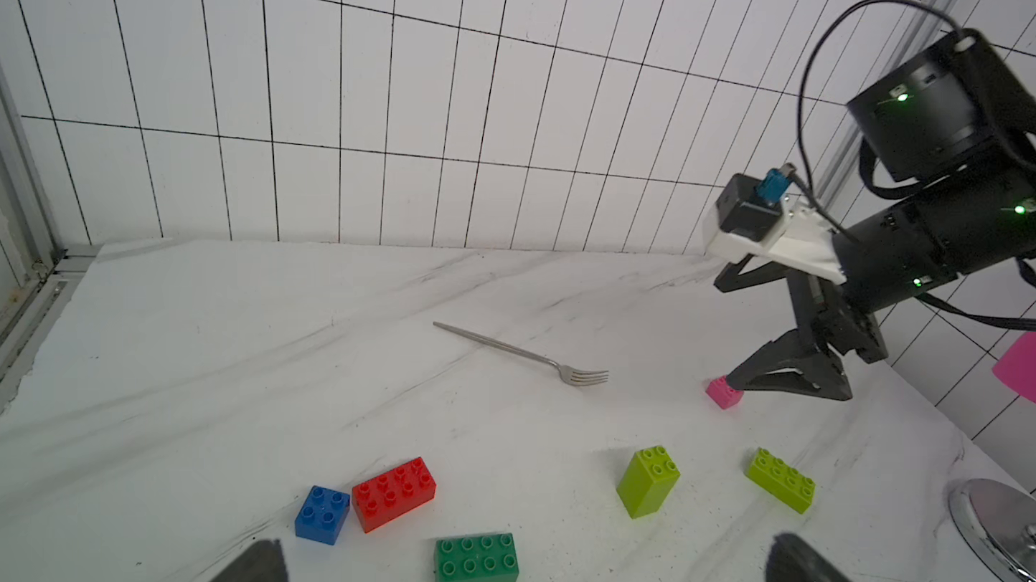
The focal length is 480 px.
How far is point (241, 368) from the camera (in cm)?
46.5
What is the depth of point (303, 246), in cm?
62.6
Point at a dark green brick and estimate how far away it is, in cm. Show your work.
Pixel: (476, 562)
Opposite edges: (434, 567), (517, 559)
Size in the image = √((517 - 434)² + (567 - 559)²) = 83 px
Actual size ≈ 6.5 cm
Distance = focal length × actual size / size in the image = 480 × 6.5 / 83 = 37.6 cm
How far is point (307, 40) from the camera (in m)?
0.554
